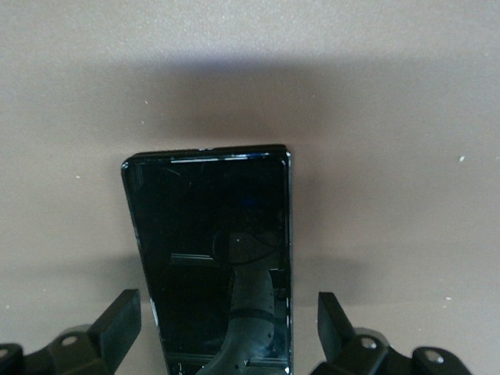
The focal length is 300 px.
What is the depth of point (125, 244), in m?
0.150
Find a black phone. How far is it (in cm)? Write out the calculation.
Location: (208, 207)
Endpoints: (142, 261), (290, 259)
Apparent size = sqrt((290 - 142)^2 + (261 - 259)^2) = 148 px
Physical size: about 6.9 cm
Depth = focal length * physical size / apparent size = 300 * 6.9 / 148 = 14.0 cm
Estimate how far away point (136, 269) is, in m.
0.156
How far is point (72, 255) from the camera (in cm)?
15.2
